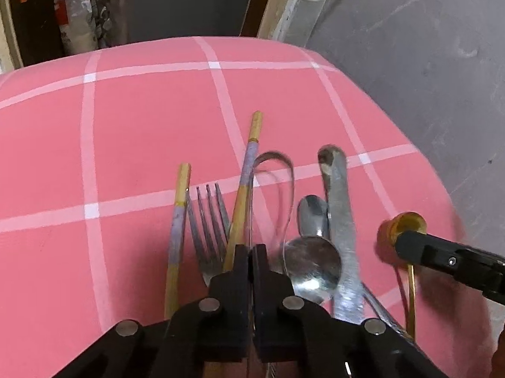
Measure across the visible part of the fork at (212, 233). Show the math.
Actual span ≈ 2.2 cm
Edges: (192, 238), (229, 230)
Span in the image = sqrt((229 - 192)^2 + (238 - 230)^2) = 38 px
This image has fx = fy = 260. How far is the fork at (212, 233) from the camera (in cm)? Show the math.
Depth = focal length * actual span / span in the image = 260 * 2.2 / 38 = 15.1 cm
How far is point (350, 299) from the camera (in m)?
0.14
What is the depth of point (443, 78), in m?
0.41
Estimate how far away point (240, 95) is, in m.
0.20
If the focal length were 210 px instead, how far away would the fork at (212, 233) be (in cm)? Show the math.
Depth = focal length * actual span / span in the image = 210 * 2.2 / 38 = 12.2 cm
